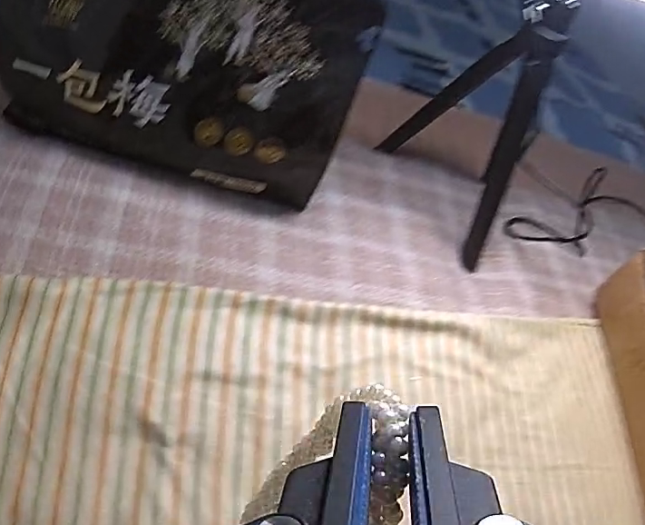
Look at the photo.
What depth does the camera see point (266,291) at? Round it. ~0.32 meters
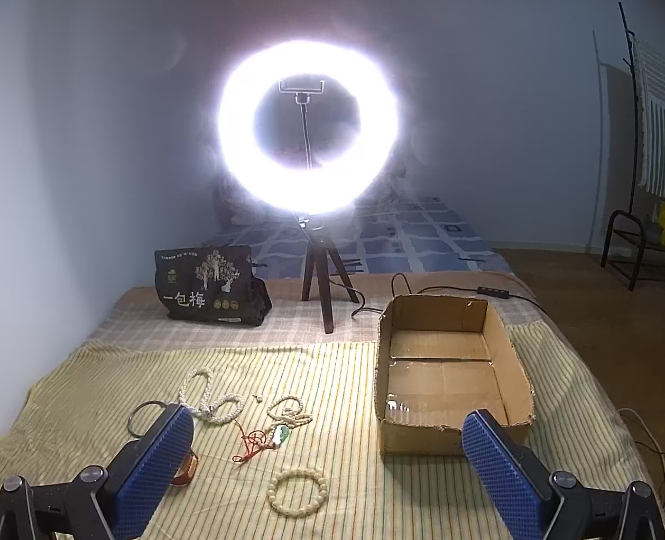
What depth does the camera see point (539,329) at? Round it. ~0.48 meters
